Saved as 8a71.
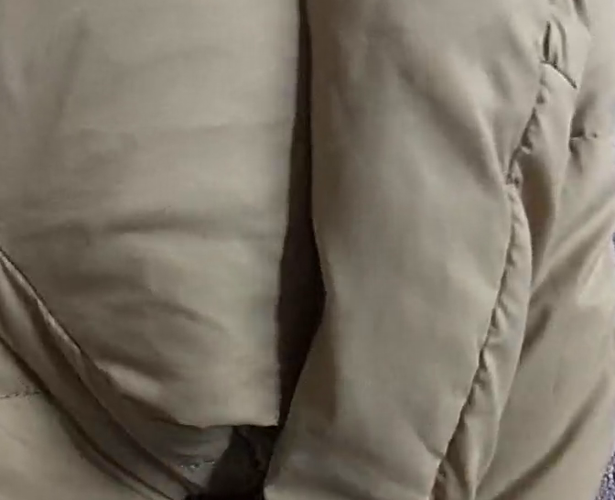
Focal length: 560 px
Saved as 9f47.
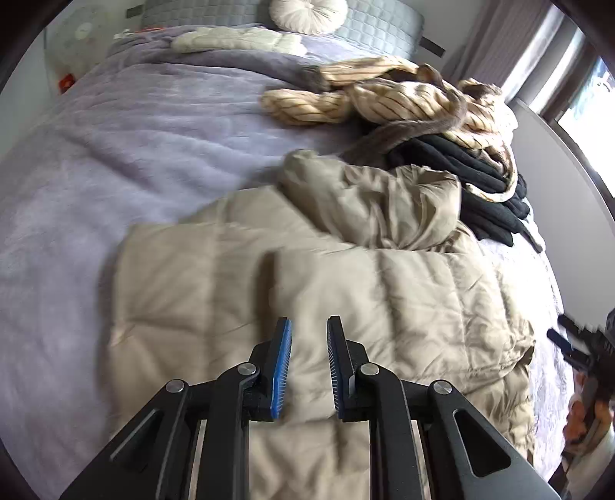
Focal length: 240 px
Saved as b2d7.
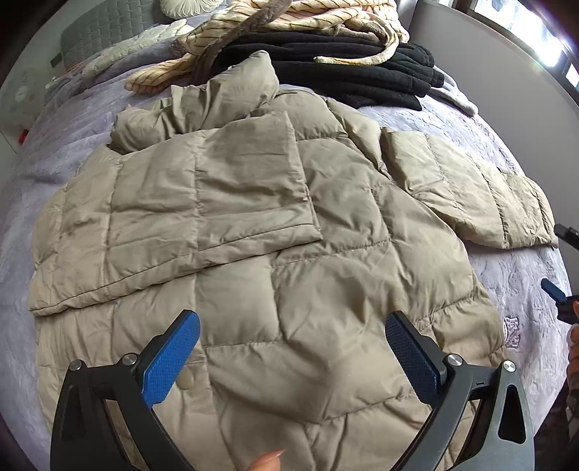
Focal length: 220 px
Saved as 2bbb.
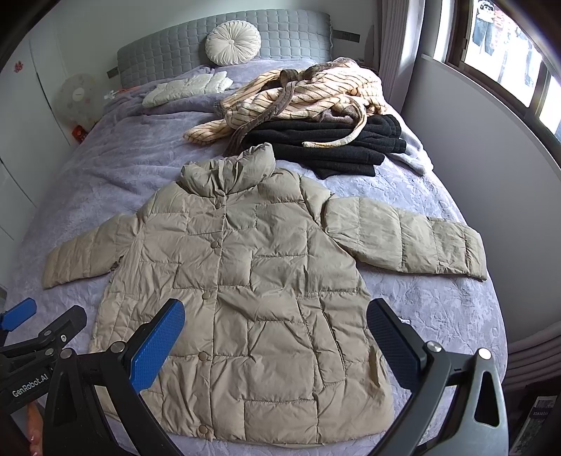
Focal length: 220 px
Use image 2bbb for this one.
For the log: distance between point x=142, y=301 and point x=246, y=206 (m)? 0.280
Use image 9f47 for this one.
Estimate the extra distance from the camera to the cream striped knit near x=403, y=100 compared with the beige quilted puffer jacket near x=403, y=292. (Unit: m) 0.074
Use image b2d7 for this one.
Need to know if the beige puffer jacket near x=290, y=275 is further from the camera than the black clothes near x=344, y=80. no
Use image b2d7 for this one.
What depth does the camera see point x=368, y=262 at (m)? 0.162
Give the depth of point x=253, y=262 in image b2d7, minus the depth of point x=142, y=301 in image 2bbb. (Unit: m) -0.167
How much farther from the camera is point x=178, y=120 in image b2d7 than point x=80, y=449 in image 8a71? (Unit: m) 0.112
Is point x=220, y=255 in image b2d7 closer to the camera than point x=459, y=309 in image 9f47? yes
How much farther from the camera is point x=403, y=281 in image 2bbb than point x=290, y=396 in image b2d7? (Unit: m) 0.215
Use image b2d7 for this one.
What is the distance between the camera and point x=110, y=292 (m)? 0.142
